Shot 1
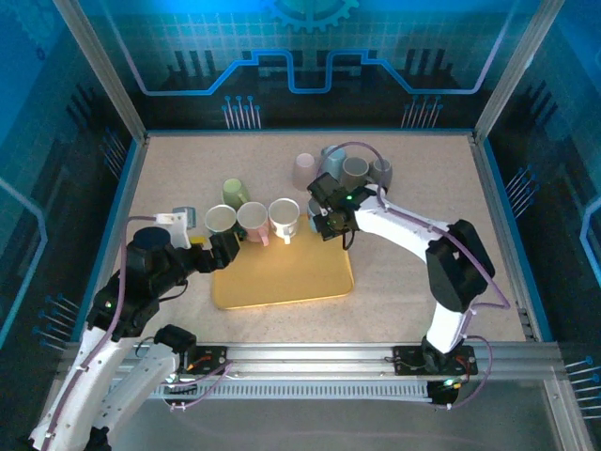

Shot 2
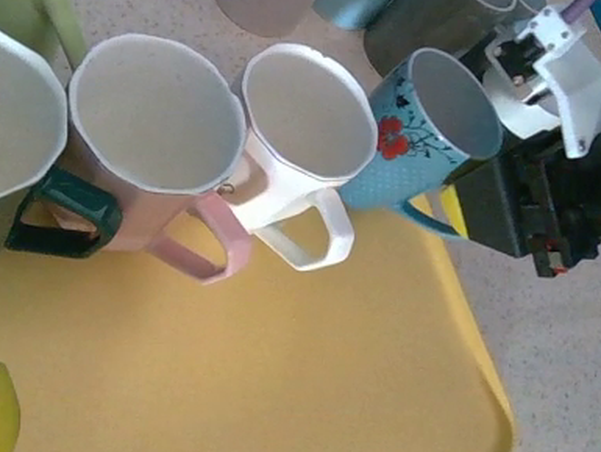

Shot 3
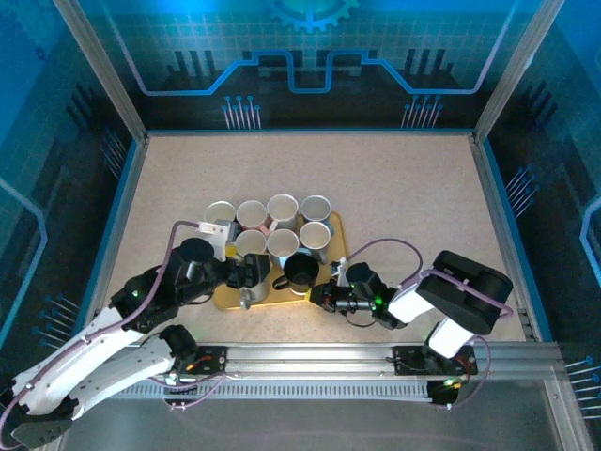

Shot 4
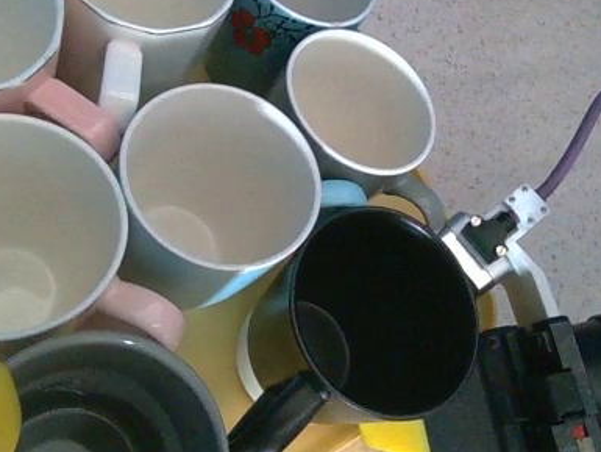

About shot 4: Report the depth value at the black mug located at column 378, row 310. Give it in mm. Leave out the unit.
316
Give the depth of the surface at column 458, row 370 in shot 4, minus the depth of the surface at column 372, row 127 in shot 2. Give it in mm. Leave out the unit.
-79
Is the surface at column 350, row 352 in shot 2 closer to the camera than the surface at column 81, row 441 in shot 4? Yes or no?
no
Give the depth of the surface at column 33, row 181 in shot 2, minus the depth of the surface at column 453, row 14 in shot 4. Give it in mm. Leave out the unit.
-280
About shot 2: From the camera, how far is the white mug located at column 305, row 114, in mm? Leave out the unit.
351
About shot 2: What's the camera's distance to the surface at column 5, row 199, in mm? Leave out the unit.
225
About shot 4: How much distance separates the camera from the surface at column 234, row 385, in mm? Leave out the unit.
315
